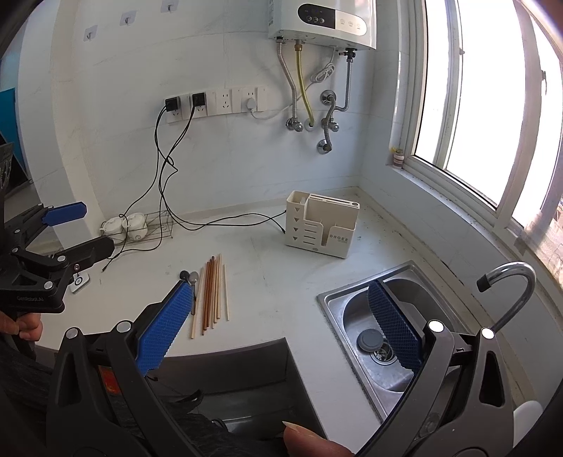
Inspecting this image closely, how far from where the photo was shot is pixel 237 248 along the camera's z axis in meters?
0.706

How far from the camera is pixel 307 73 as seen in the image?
64.6 cm

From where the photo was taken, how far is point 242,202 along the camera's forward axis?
0.882 meters

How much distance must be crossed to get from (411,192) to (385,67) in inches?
20.21

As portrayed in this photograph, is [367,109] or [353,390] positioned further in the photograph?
[367,109]

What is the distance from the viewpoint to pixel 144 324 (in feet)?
0.221

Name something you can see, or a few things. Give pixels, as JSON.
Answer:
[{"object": "curved faucet", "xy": [530, 283]}]

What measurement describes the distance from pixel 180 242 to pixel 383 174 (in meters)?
0.850

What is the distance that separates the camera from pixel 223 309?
0.512 meters

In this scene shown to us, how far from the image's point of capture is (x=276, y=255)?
68.2 cm

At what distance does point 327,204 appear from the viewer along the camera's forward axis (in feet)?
2.065

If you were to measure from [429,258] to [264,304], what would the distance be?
0.587m

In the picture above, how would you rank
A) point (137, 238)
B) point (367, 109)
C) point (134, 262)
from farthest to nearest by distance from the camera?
point (367, 109) > point (137, 238) > point (134, 262)

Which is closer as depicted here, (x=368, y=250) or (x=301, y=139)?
(x=368, y=250)

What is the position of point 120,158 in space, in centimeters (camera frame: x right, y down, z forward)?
(-58.0, -23.2, 60.7)

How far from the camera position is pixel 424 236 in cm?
66.2

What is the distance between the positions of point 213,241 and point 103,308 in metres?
0.456

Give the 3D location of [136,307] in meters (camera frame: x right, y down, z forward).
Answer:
(-0.411, 0.244, 0.484)
